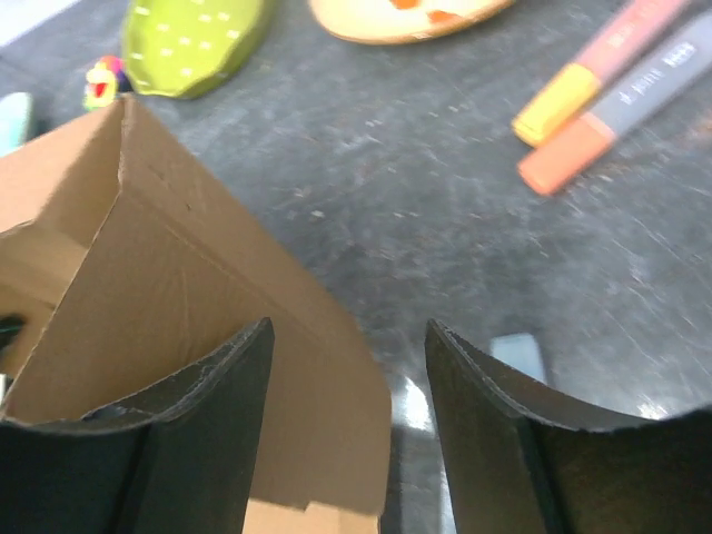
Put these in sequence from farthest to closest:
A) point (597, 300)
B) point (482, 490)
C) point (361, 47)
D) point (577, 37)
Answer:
1. point (361, 47)
2. point (577, 37)
3. point (597, 300)
4. point (482, 490)

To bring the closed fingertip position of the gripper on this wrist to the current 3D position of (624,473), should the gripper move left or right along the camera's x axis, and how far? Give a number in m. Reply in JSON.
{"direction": "right", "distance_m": 0.031}

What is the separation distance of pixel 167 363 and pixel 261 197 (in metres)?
0.245

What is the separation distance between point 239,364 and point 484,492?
6.1 cm

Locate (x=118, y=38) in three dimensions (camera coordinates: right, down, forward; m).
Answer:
(-0.274, -0.268, 0.501)

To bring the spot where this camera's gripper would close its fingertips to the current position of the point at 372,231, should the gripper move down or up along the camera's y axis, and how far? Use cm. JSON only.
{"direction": "up", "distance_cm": 4.5}

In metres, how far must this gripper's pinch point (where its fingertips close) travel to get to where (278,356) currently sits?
0.033

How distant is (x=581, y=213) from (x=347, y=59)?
8.11 inches

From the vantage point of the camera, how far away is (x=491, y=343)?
24.3cm

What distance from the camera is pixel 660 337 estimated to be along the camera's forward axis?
20.7cm

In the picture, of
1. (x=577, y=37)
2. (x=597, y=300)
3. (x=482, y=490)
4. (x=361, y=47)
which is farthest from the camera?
(x=361, y=47)

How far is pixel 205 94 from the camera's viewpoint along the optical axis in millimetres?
404

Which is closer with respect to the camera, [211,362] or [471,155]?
[211,362]

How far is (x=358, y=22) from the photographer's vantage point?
12.20 inches

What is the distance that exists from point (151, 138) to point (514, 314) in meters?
0.196

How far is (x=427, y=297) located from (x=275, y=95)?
218 mm

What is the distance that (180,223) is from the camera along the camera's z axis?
0.129 meters

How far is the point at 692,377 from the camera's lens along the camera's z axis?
0.198 m

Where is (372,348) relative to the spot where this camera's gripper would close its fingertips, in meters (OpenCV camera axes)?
(0.013, 0.030, 0.127)

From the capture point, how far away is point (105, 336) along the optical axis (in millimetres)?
101

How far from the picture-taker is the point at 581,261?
229 millimetres

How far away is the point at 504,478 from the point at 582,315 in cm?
17.9

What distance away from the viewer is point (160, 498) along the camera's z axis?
6.3cm

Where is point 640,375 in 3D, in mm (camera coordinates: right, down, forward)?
(138, 52, 208)

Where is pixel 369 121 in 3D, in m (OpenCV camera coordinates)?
(0.011, -0.105, 0.310)

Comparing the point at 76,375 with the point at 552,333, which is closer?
the point at 76,375
